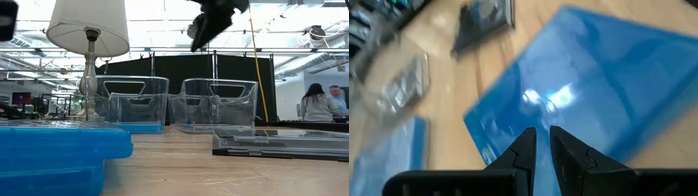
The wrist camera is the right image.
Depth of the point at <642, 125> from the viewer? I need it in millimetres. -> Roughly 112 millimeters
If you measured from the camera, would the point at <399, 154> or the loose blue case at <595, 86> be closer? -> The loose blue case at <595, 86>
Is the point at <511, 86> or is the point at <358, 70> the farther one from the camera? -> The point at <358, 70>
